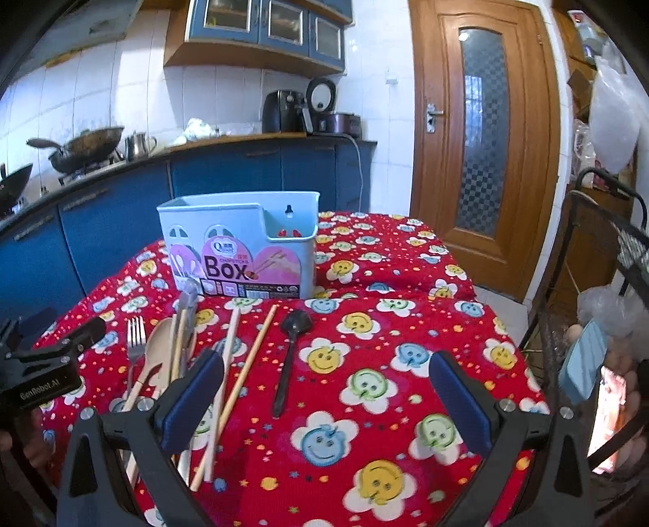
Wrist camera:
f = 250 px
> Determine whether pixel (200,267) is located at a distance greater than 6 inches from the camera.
yes
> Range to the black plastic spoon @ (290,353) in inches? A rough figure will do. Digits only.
8
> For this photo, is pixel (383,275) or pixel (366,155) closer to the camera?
pixel (383,275)
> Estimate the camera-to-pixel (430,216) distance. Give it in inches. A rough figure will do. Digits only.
54
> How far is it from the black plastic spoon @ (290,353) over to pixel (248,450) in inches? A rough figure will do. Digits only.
4
